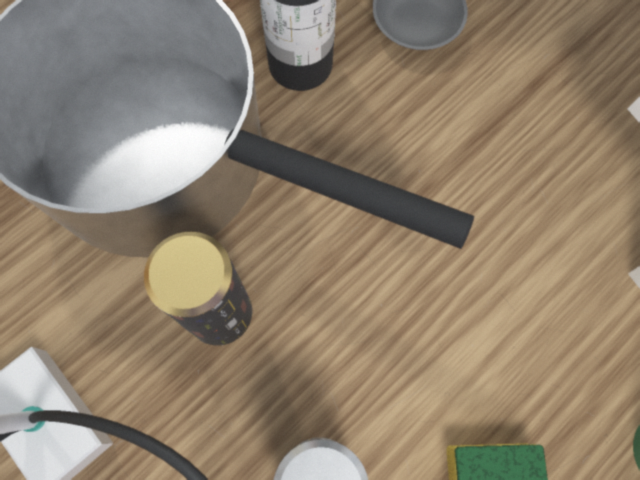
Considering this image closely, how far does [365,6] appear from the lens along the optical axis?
1.899ft

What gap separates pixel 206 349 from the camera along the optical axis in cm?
47.9

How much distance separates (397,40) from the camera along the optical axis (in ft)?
1.785

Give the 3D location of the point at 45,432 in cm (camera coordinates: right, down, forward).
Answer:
(-19.6, 13.7, 43.0)

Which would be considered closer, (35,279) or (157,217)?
(157,217)

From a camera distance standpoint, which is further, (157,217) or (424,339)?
(424,339)

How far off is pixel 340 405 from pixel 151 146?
0.273 meters

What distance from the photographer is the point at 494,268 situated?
0.501m

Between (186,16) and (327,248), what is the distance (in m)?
0.222

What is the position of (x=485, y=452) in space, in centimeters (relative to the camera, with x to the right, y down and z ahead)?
(11.6, 14.9, 42.4)

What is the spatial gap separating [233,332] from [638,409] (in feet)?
1.045

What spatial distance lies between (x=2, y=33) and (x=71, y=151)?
0.371 ft

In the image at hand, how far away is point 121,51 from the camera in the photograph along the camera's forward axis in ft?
1.768

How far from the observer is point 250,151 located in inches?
15.89

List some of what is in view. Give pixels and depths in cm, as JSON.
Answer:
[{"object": "pot", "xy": [156, 126], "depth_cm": 53.4}, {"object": "can", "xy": [198, 287], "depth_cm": 35.7}]

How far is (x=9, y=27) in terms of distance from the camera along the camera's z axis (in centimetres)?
44.5

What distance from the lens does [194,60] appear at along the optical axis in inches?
21.64

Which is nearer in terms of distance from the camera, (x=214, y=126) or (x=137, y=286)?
(x=137, y=286)
